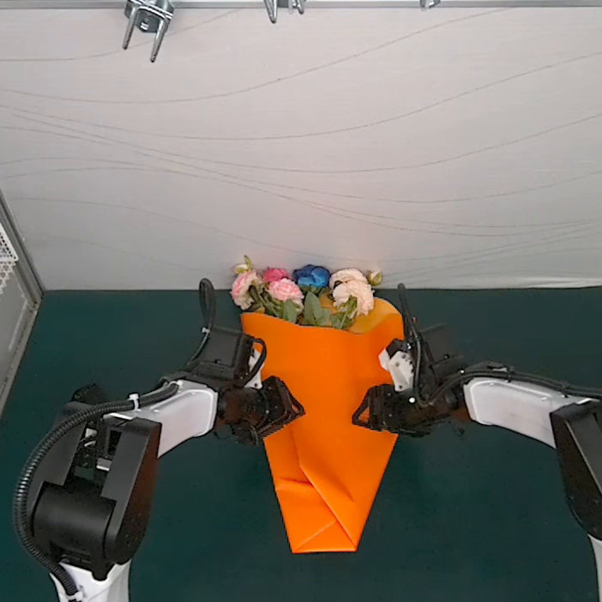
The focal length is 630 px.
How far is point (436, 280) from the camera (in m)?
1.273
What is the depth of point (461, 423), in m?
0.781
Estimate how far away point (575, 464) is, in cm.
57.3
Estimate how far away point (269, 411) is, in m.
0.906
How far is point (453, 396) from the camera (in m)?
0.777
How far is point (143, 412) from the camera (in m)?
0.604
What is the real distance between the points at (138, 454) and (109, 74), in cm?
65.0
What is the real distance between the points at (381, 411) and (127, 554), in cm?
47.2
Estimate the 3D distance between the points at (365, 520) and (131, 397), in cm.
46.4
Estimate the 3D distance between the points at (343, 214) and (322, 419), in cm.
38.4
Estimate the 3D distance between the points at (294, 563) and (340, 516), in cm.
9.4
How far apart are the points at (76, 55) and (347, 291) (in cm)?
58.1
